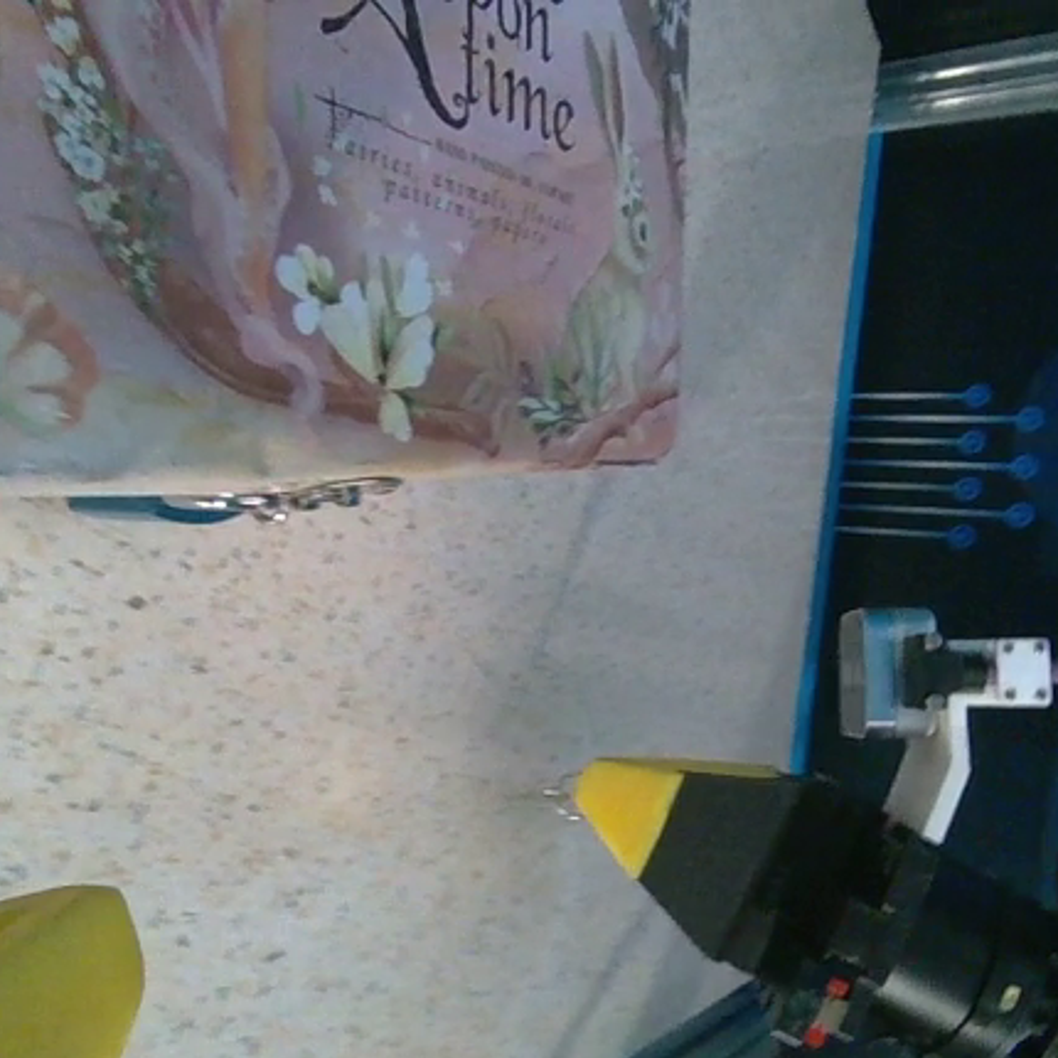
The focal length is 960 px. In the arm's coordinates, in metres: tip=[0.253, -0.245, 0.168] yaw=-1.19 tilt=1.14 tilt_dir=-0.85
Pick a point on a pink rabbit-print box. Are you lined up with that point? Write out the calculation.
Pink rabbit-print box: pixel (136, 244)
Where the gripper would land if it went straight down: left of the picture
Offset right in the picture ≈ 0.009 m
Offset up in the picture ≈ 0.073 m
Picture right, in the arm's axes = (cos(yaw), sin(yaw)) = (cos(-1.19), sin(-1.19)) = (0.372, -0.928)
Picture up, in the arm's axes = (-sin(yaw), cos(yaw)) = (0.928, 0.372)
Move = offset right × picture right + offset up × picture up = 0.009 × (0.372, -0.928) + 0.073 × (0.928, 0.372) = (0.071, 0.019) m
Goal = tip + move = (0.253, -0.245) + (0.071, 0.019) = (0.324, -0.226) m
Length of the move = √(0.071² + 0.019²) = 0.073 m
Lined up (within 0.02 m)? 0.073 ≥ 0.02, so no
